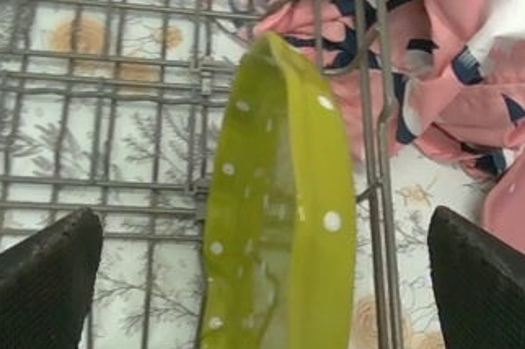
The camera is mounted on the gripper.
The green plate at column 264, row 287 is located 16.4 cm from the end effector's fingertips.
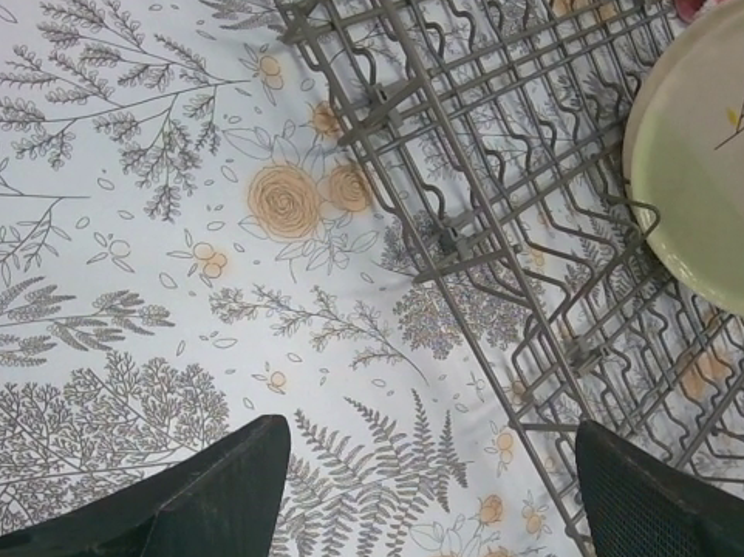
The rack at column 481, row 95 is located 30.8 cm from the end effector's fingertips.
